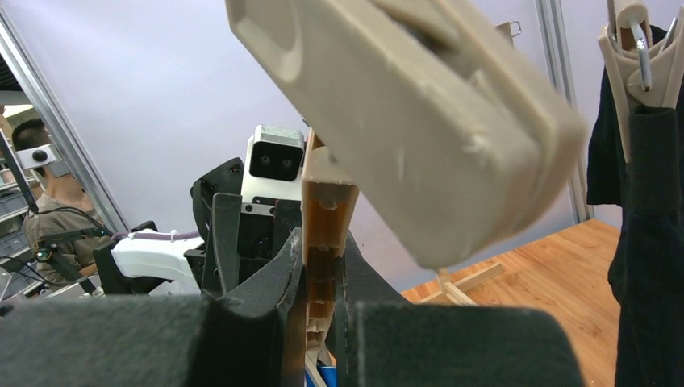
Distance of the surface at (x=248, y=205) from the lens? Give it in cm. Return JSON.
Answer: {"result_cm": 28.0}
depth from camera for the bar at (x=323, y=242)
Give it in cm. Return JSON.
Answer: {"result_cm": 10.6}
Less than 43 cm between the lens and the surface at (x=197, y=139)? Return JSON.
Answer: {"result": false}
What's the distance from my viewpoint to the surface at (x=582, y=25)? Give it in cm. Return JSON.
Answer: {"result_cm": 66.5}
